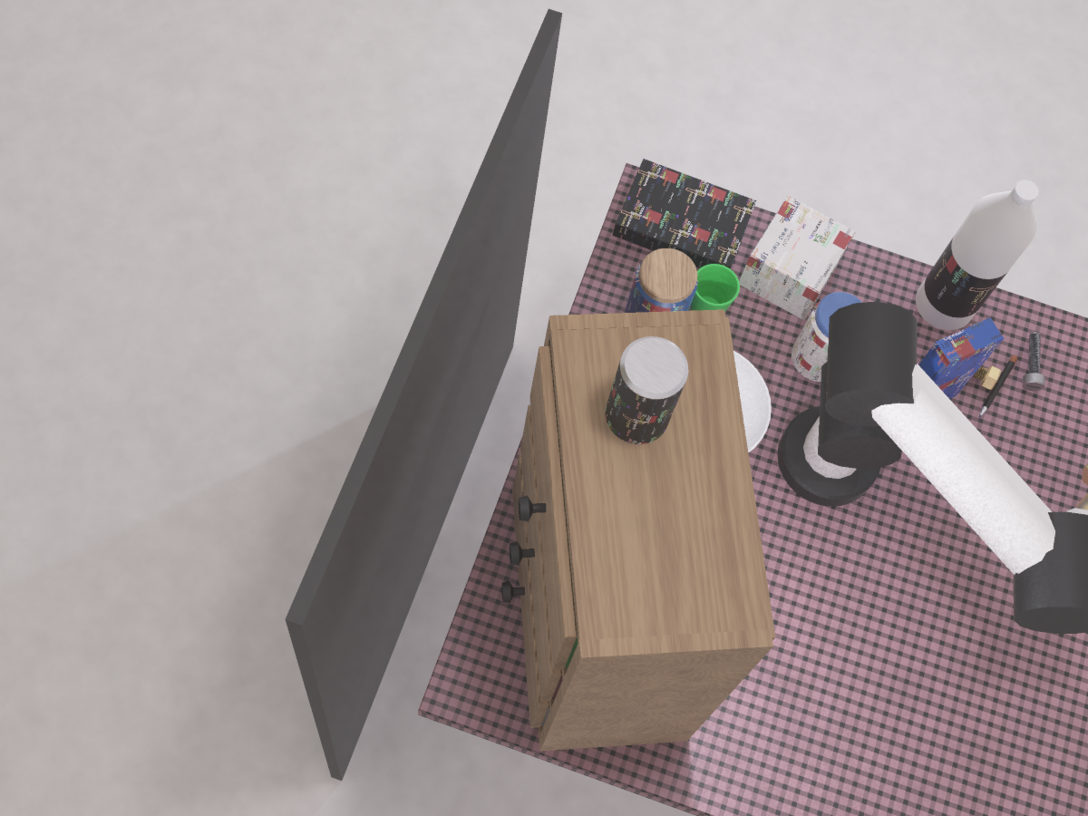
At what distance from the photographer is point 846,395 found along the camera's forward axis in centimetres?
169.7

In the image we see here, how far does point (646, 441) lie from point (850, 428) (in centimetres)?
43.3

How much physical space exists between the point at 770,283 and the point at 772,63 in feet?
4.279

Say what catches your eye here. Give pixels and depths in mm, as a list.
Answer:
- pen (998, 384): 2079 mm
- box (796, 257): 2049 mm

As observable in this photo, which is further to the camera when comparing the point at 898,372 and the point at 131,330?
the point at 131,330

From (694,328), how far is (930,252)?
1672 mm

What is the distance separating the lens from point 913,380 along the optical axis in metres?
1.702

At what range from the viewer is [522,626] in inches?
73.52

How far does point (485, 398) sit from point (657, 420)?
1.295 m

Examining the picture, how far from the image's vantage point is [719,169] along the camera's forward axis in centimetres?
309.9

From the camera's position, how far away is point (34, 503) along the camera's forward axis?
267.7 centimetres

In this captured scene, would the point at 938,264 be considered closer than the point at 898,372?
No

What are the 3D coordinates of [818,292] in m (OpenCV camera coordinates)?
(0.383, -0.161, 2.029)

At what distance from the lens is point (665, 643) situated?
1400mm

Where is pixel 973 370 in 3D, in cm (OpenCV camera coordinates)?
(58.6, -5.1, 198.5)

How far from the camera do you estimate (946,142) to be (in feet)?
10.422

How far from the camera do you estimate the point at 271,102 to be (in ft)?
10.077

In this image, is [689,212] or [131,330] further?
[131,330]
